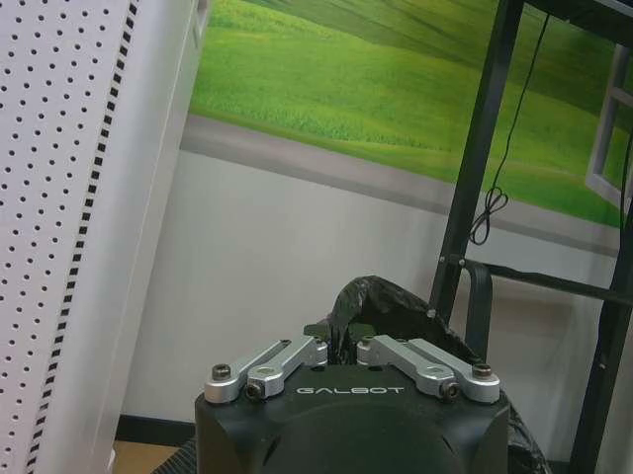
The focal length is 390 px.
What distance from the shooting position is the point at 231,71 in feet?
2.930

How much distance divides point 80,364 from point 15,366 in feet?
0.177

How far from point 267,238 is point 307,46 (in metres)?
0.467

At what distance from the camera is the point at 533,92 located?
1.046 m

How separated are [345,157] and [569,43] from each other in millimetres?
712

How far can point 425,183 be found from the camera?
100.4cm

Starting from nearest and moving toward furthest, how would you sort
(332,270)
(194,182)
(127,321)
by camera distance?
1. (127,321)
2. (194,182)
3. (332,270)

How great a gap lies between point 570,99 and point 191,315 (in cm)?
115.8

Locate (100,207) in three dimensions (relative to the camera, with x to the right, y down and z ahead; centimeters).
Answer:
(-21.9, -3.6, 38.7)

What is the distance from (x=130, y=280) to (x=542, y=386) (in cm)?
113.6

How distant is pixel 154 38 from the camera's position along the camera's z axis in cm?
39.5

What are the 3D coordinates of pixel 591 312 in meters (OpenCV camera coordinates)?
(0.799, 0.201, 1.132)

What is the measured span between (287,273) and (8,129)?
2.145ft

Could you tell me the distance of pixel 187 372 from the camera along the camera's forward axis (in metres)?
0.923

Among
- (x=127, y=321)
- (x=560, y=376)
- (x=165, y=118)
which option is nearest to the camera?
(x=165, y=118)

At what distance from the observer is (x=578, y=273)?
1115 millimetres

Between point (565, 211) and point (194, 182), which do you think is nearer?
point (194, 182)

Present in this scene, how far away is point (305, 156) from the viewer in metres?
0.939

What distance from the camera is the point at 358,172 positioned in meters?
0.967

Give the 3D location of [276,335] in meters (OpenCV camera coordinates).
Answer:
(-0.104, 0.224, 0.957)

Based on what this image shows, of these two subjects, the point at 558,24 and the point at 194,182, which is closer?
the point at 194,182

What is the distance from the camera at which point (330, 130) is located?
0.947m

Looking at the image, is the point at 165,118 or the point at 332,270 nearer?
the point at 165,118
